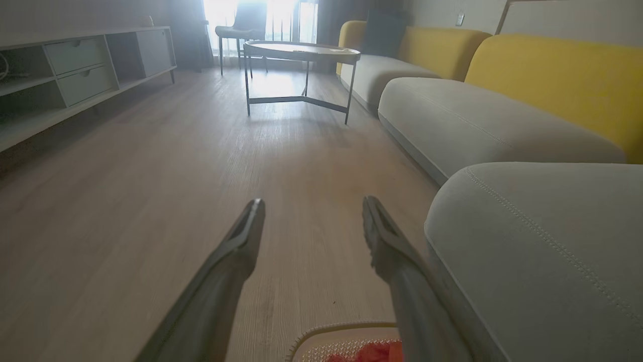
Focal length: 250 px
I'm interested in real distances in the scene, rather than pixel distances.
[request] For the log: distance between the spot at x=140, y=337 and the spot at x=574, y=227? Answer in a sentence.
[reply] That's roughly 88.4 cm.
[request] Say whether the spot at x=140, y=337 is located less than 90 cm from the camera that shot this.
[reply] yes
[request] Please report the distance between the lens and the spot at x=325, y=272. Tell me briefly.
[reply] Estimated at 70.4 cm.
